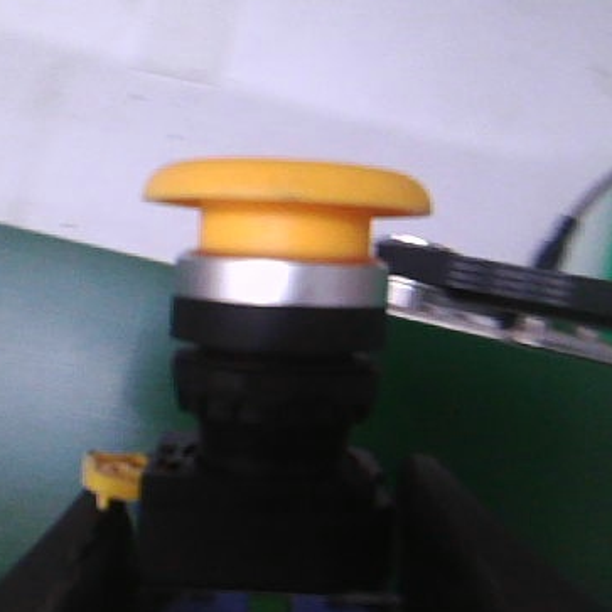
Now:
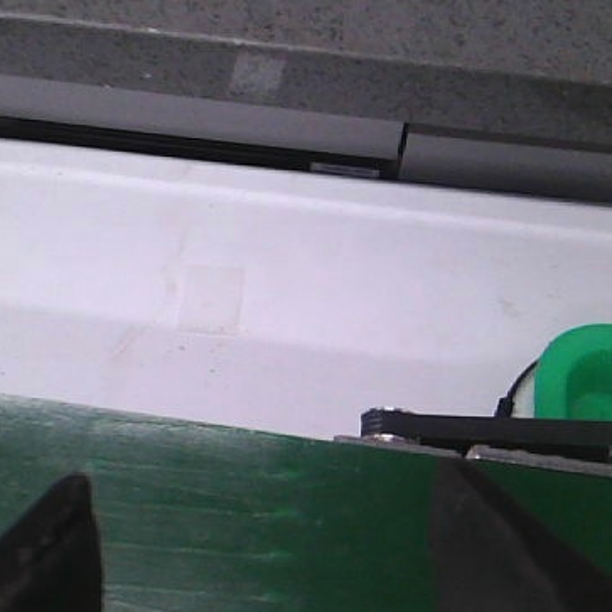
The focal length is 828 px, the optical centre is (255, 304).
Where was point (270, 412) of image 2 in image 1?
hidden
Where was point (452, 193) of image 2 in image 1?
out of view
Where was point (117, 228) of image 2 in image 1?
out of view
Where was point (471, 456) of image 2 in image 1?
[526, 339]
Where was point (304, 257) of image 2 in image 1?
out of view
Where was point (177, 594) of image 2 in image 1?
hidden
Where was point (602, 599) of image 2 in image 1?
on the gripper
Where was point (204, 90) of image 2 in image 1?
out of view
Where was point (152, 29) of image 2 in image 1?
out of view
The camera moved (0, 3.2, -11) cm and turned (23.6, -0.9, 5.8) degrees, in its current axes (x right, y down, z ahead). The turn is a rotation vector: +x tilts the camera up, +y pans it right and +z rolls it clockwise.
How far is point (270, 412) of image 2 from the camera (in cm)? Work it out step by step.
Same point in image 1: hidden, so can't triangulate
Depth: about 38.7 cm
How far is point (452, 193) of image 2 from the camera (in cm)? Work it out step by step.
Same point in image 1: out of view, so can't triangulate
Depth: about 45.8 cm
